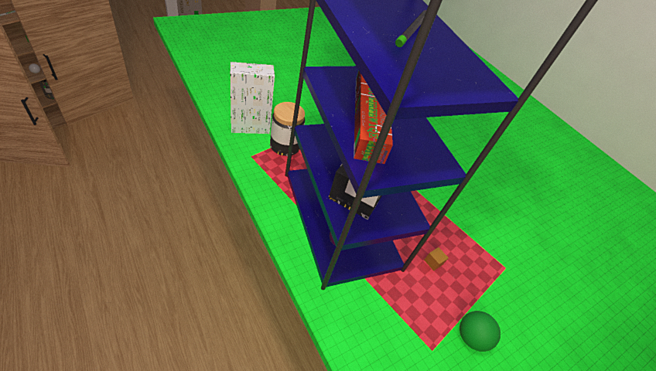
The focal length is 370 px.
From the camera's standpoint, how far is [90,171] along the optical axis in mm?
1790

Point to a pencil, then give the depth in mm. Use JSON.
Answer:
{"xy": [410, 30], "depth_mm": 471}

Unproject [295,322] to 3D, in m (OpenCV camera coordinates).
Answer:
(-0.130, 0.556, 1.497)

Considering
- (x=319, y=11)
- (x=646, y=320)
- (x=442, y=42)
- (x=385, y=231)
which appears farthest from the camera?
(x=319, y=11)

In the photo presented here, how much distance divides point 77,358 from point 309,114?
1172 millimetres

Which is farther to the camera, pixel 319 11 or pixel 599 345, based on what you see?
pixel 319 11

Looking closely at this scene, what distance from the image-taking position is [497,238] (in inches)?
32.95

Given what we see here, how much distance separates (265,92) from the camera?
826 mm

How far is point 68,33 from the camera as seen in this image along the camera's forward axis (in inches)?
66.54

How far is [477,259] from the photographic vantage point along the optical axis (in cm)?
78.6

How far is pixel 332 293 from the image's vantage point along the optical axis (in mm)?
677

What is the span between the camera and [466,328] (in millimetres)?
633

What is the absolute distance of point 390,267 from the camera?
0.716 metres

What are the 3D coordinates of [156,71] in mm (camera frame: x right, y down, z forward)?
(-1103, -735, 2379)

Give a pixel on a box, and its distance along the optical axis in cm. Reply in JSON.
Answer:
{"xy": [251, 97], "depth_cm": 83.1}

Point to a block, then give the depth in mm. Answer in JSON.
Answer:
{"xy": [435, 259], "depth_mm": 731}

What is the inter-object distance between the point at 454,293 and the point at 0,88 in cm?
178.2

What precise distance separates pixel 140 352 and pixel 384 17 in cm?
138.7

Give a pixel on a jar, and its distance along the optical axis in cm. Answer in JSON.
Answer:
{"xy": [285, 127], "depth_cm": 80.9}

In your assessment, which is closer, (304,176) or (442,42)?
(442,42)

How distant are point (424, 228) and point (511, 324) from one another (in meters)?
0.281
